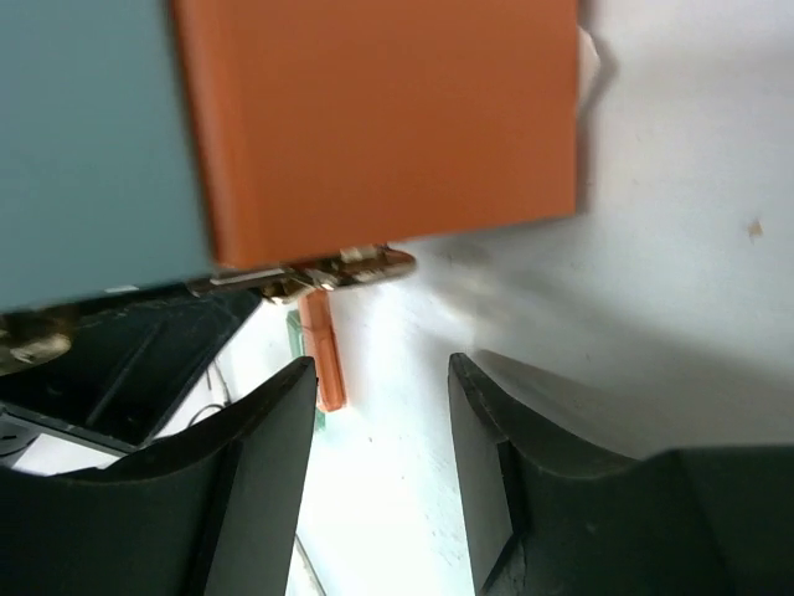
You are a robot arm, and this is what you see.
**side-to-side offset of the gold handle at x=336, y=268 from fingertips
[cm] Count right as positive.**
-0.9

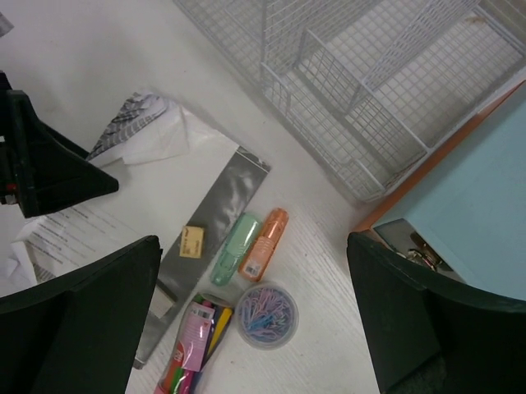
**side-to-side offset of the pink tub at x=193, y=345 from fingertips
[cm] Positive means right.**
-6.2

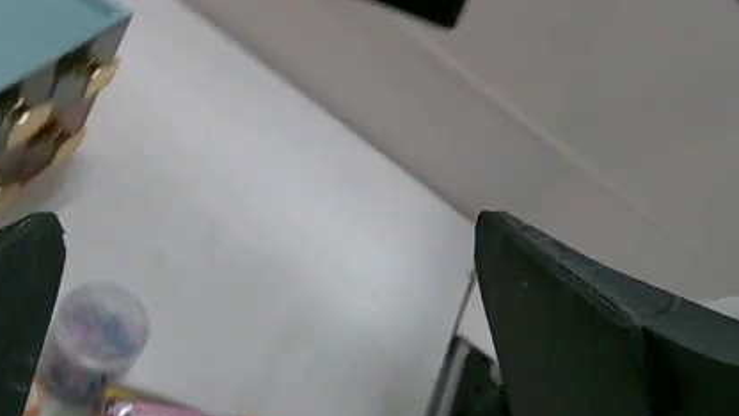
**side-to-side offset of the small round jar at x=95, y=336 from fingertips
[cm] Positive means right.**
-11.7

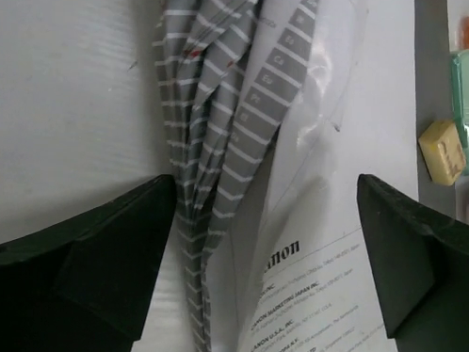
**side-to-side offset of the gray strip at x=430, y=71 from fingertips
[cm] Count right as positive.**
10.4

